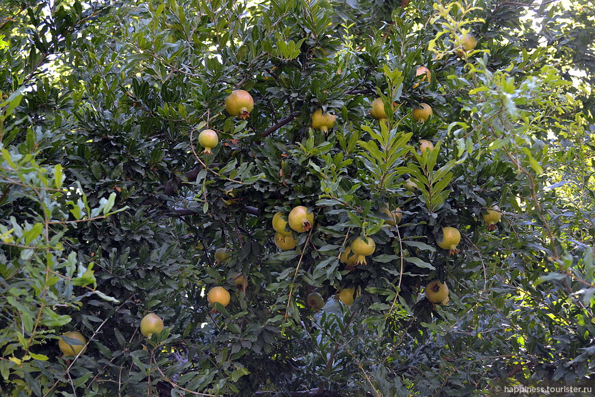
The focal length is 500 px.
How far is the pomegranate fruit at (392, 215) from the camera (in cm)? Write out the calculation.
Edges: (382, 211), (401, 212)
Actual size ≈ 7.4 cm
Size in pixels = √((401 − 382)² + (212 − 211)²) = 19 px
Distance from the camera = focal length × actual size ÷ size in pixels = 500 × 7.4 ÷ 19 = 194.7 cm
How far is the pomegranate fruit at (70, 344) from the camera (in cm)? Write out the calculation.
Edges: (58, 343), (86, 343)
Actual size ≈ 11.2 cm
Size in pixels = 86 − 58 = 28 px
Distance from the camera = focal length × actual size ÷ size in pixels = 500 × 11.2 ÷ 28 = 200.0 cm
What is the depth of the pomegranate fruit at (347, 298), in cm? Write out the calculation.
Edges: (347, 288), (347, 305)
Actual size ≈ 8.0 cm
Size in pixels = 305 − 288 = 17 px
Distance from the camera = focal length × actual size ÷ size in pixels = 500 × 8.0 ÷ 17 = 235.3 cm
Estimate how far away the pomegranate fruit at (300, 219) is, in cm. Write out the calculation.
Edges: (300, 205), (300, 233)
Actual size ≈ 11.1 cm
Size in pixels = 233 − 205 = 28 px
Distance from the camera = focal length × actual size ÷ size in pixels = 500 × 11.1 ÷ 28 = 198.2 cm
